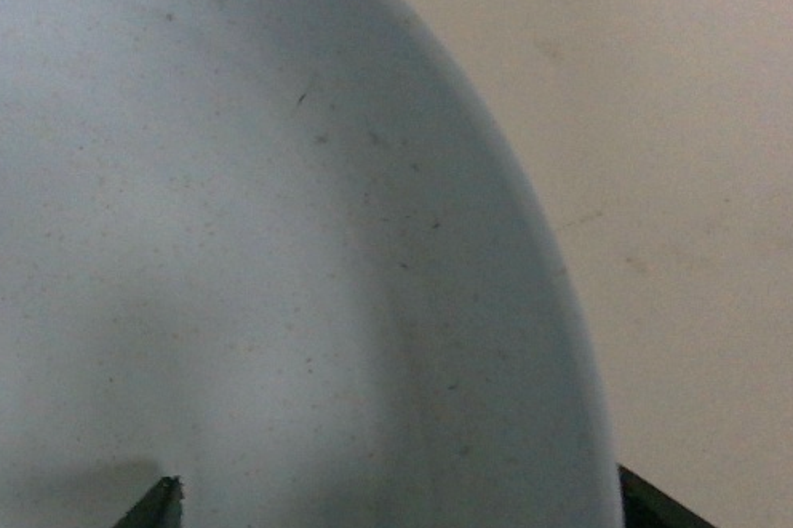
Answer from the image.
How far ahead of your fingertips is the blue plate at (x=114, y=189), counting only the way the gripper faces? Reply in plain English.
The gripper's remaining advance to be level with the blue plate at (x=114, y=189) is 34 millimetres.
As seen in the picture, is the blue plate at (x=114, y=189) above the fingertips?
Yes.
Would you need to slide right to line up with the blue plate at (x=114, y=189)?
no
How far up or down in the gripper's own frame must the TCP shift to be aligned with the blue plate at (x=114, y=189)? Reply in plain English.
The up/down move of the end effector in its own frame that lines it up with the blue plate at (x=114, y=189) is 37 millimetres up.
